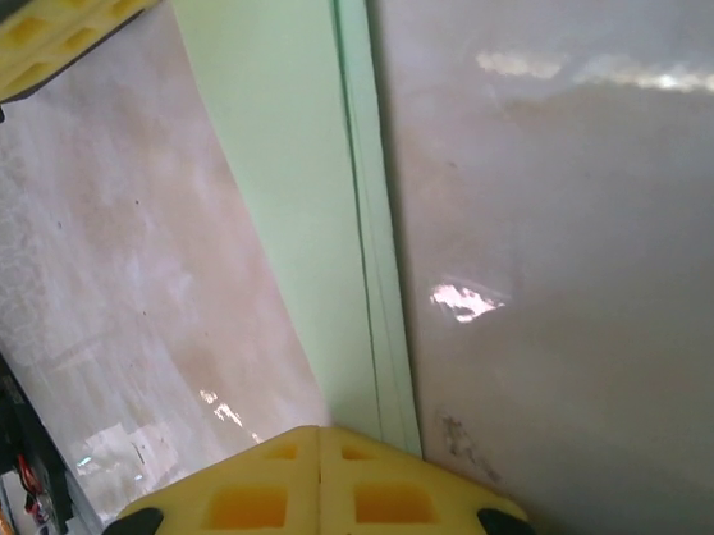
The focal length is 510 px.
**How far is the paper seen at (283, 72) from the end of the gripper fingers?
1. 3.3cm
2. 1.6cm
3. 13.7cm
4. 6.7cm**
4.

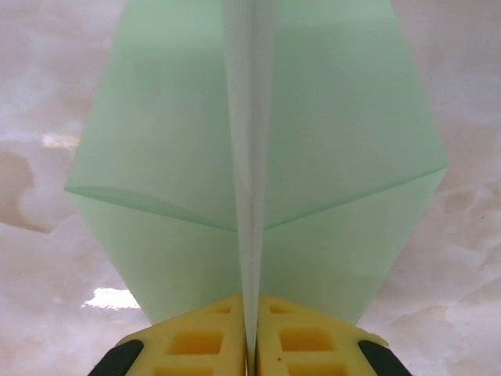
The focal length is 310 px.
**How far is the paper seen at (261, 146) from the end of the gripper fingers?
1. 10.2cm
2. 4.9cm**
2.

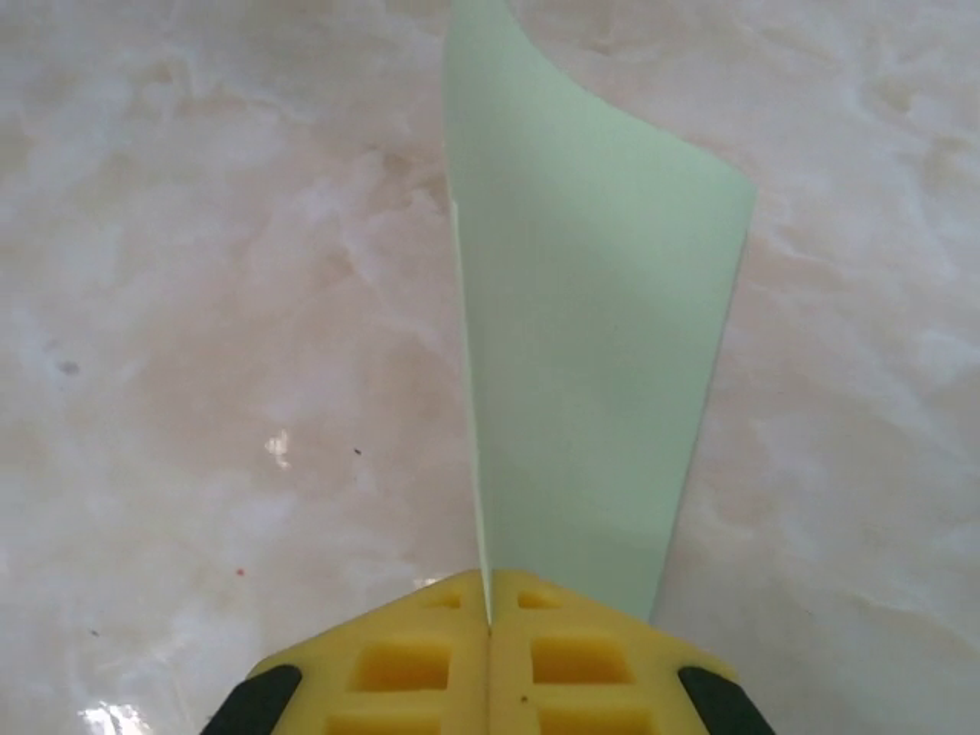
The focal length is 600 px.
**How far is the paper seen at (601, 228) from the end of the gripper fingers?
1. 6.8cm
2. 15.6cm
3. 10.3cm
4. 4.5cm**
3.

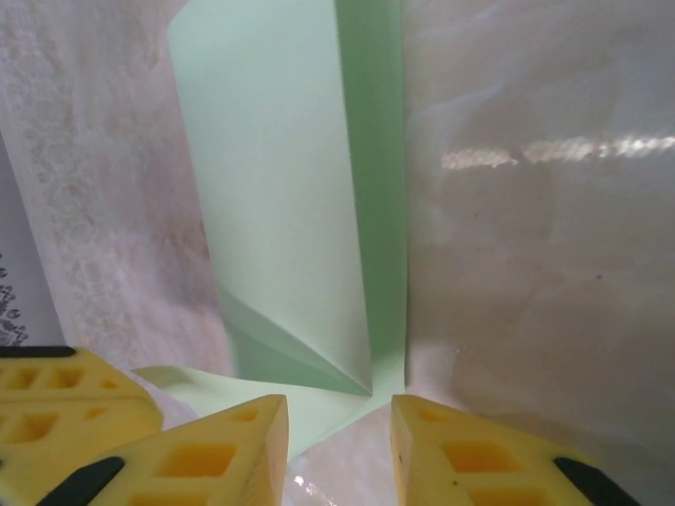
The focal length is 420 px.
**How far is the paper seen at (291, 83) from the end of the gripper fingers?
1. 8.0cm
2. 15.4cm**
1.

